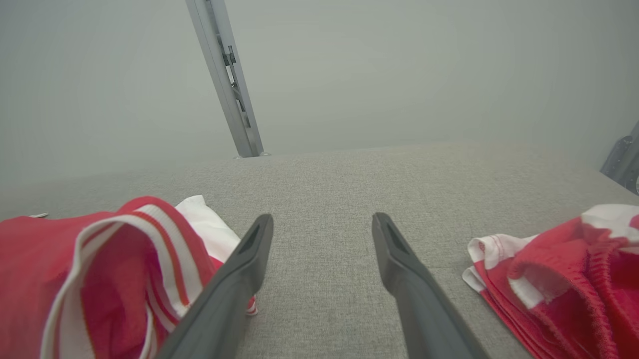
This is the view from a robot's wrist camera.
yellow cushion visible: No
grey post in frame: Yes
